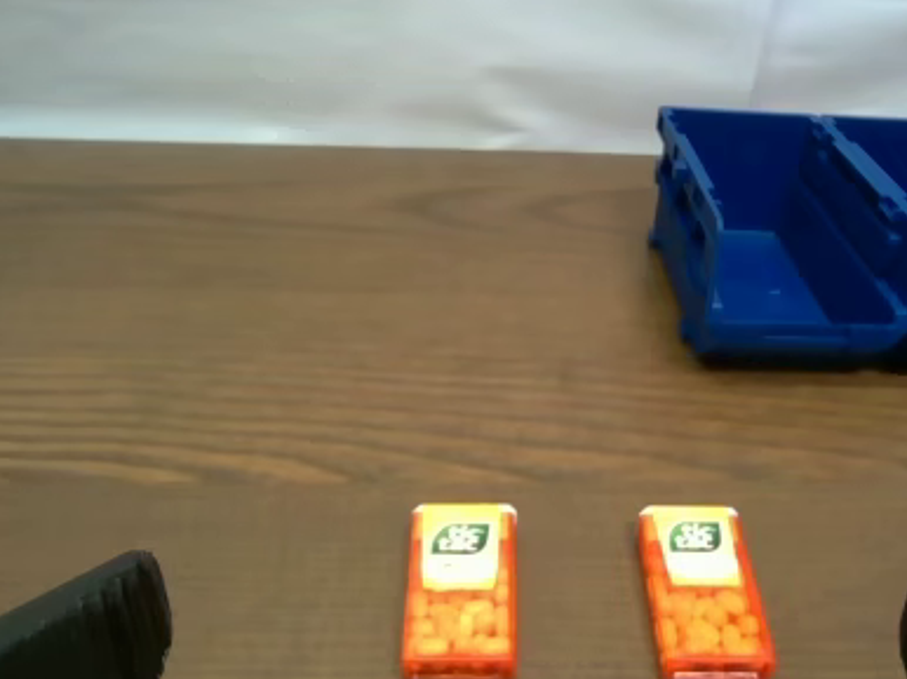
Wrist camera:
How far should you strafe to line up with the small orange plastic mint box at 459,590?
2.8 centimeters left
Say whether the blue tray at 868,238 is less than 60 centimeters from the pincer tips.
Yes
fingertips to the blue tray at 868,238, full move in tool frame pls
15.9 centimeters right / 5.9 centimeters down / 30.8 centimeters forward
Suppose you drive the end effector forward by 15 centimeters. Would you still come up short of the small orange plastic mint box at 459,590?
No
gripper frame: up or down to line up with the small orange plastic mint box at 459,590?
Down
